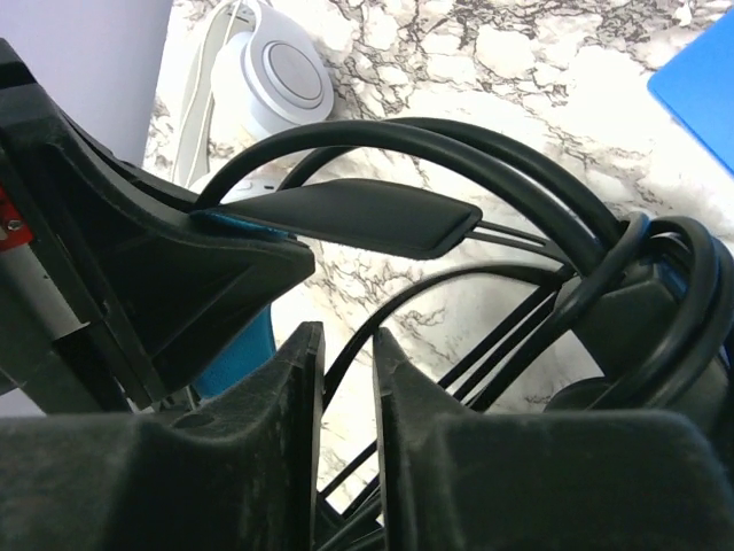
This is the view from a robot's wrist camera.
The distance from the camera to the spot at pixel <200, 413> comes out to 0.078 m.
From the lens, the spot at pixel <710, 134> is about 0.192 m away.
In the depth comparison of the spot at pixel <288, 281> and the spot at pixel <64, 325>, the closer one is the spot at pixel <64, 325>.
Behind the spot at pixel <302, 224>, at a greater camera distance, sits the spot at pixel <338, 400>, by 0.229 m.
